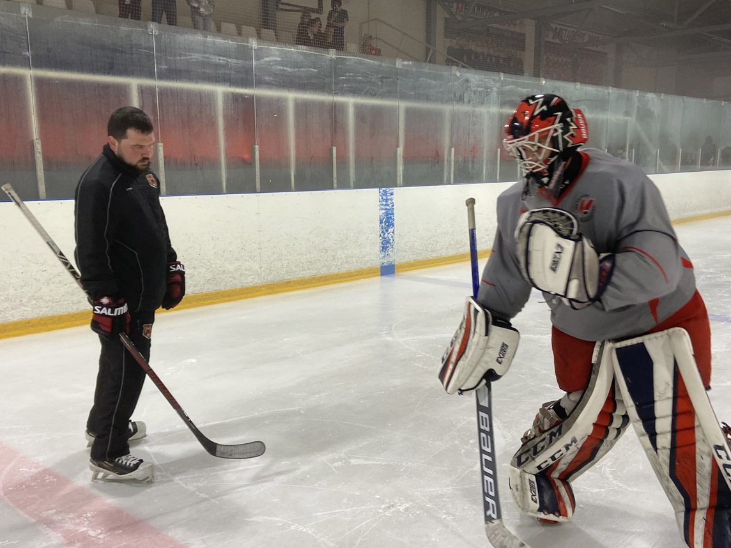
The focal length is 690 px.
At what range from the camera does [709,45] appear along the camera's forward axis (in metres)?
16.5

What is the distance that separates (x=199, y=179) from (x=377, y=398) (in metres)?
3.40

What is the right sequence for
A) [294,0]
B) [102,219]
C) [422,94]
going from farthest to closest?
1. [294,0]
2. [422,94]
3. [102,219]

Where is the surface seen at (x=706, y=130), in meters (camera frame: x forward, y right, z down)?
(12.46, 6.04, -2.53)

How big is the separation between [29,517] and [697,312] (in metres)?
1.99

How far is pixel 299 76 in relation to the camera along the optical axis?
6.56 meters

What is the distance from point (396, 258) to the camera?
7.10 metres

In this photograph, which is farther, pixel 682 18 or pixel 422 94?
pixel 682 18

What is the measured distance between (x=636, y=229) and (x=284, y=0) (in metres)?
8.78

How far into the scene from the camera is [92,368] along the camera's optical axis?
3.67 metres

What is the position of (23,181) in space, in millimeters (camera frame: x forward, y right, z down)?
(4944, -2429, -657)

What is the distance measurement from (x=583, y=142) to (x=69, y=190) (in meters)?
4.52

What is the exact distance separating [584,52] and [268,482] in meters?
14.7

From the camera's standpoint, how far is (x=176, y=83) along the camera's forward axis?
573 centimetres

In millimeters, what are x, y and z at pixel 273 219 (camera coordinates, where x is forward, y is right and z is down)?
(5977, -790, -466)

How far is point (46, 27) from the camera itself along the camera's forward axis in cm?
498

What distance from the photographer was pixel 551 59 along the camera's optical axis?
1436 cm

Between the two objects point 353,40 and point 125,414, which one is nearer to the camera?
point 125,414

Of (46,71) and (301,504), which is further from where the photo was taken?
(46,71)

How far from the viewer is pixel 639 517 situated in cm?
205

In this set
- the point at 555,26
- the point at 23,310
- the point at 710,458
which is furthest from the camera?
the point at 555,26

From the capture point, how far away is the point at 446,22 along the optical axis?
12.2m

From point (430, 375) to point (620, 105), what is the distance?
27.2 feet
